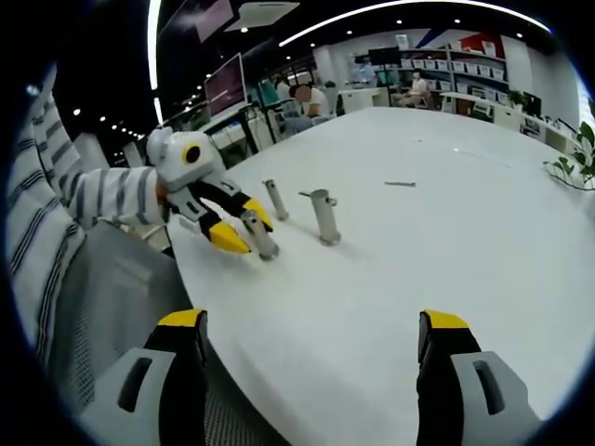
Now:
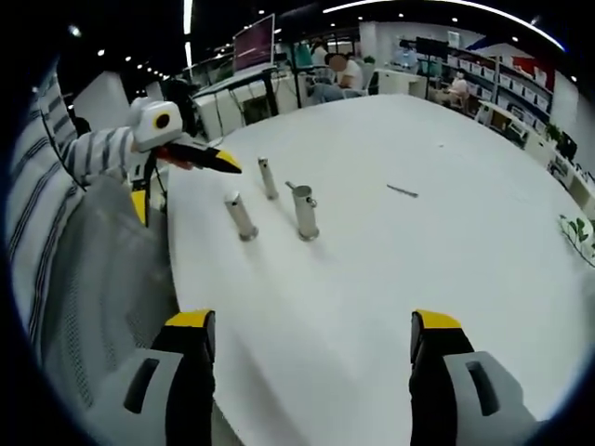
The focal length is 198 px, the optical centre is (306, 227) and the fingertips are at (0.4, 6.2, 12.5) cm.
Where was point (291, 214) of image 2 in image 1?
[309, 224]
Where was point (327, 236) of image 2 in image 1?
[349, 236]
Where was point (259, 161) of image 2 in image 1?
[266, 183]
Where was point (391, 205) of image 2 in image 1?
[394, 199]
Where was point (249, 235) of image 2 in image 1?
[270, 254]
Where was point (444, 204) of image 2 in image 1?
[440, 186]
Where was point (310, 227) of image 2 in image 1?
[332, 231]
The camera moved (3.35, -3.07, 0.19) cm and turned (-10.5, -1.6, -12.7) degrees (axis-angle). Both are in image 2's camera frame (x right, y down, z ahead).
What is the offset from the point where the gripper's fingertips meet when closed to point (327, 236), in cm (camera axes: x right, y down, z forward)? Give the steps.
Match in image 1: (349, 236)
Lens distortion: small
With the camera's turn undone = (349, 236) rotated by (10.5, 1.6, 12.7) degrees = (356, 210)
Shift in x = 356 - 327 = 29 px
Pixels from centre = 356 - 306 = 50 px
Depth = (focal length × move right - pixels from centre × move ahead) / shift = (198 × 3.35 - 50 × 0.19) / 29 = (663.3 - 9.5) / 29 = 653.8 / 29 = 22.5 cm
Right of the camera = (x - centre x) × depth / focal length = (327 - 306) × 22.5 / 198 = 2.4 cm
Down from the camera = (y - centre y) × depth / focal length = (236 - 227) × 22.5 / 198 = 1.0 cm
From the fingertips = (right, down, depth) - fingertips = (2.4, 1.0, 22.5) - (0.4, 6.2, 12.5) = (2.0, -5.2, 10.0) cm
Is that point where the fingertips would close? no
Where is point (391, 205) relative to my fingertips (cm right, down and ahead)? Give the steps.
Match in image 1: (394, 199)
Lens distortion: small
With the camera's turn undone = (394, 199) rotated by (10.5, 1.6, 12.7) degrees = (412, 182)
Shift in y = 182 - 205 = -23 px
Pixels from centre = 182 - 227 = -45 px
Depth = (focal length × move down - pixels from centre × move ahead) / shift = (198 × (-3.07) - (-45) × 0.19) / (-23) = (-607.86 - (-8.55)) / (-23) = -599.31 / (-23) = 26.1 cm
Right of the camera ≈ 12.0 cm
Down from the camera ≈ -3.0 cm
From the fingertips = (right, down, depth) - fingertips = (12.0, -3.0, 26.1) - (0.4, 6.2, 12.5) = (11.6, -9.2, 13.6) cm
Is that point where the fingertips would close? no
